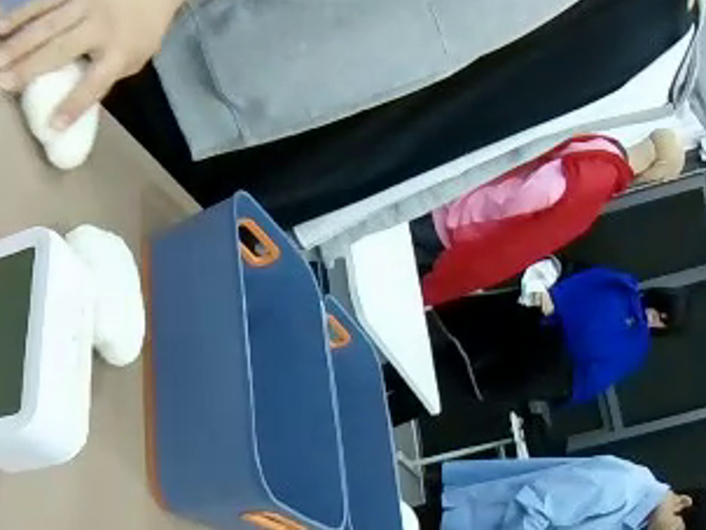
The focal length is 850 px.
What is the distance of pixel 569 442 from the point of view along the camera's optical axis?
4.881 m

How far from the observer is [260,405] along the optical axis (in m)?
0.831

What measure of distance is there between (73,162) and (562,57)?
19.14 inches

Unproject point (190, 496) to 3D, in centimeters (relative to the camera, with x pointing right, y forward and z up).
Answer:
(-12.1, 61.6, -17.5)

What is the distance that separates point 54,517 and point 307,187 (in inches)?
20.92

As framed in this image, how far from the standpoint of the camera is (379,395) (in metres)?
1.004

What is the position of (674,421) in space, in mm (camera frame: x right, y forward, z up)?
(1900, 4667, -861)

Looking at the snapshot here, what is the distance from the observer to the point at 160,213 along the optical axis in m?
0.776

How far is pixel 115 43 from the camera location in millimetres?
607

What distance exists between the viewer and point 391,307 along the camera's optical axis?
1.763 meters

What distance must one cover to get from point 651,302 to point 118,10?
11.517ft

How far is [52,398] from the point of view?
0.423 m

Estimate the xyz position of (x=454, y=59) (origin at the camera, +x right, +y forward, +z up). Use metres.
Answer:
(0.101, 0.797, 0.197)

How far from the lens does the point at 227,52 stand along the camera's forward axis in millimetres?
818

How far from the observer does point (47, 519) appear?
0.493m

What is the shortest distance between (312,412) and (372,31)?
1.210ft

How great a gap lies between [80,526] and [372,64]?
0.503 m
